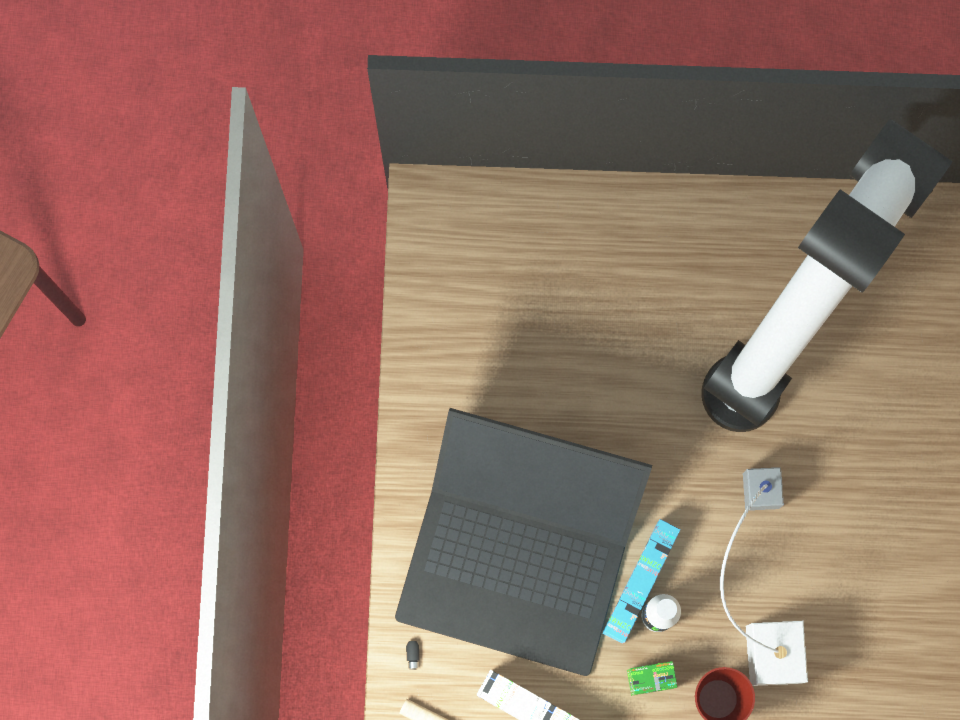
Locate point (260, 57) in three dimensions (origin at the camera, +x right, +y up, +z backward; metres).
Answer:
(-0.431, 0.594, -4.037)

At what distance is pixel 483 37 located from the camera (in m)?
4.045

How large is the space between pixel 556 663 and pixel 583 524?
215 mm

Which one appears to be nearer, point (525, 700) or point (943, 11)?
point (525, 700)

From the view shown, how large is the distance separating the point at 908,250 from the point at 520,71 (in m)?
0.790

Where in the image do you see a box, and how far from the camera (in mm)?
[652,678], 3055 mm

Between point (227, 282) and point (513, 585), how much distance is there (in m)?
0.649

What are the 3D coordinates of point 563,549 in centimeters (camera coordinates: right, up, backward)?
(12.8, -29.1, -315.6)

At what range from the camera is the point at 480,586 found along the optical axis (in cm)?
314.5

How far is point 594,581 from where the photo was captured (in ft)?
10.327

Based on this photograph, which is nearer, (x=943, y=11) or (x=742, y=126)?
(x=742, y=126)

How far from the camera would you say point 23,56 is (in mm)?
4038

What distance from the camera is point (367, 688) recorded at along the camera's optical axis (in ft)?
10.268

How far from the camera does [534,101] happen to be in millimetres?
2943

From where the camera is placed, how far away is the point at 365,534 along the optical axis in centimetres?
386.3

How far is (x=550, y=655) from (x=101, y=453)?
115.7cm

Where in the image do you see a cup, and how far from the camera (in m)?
[724,695], 3.123 m

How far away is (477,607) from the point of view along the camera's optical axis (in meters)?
3.140
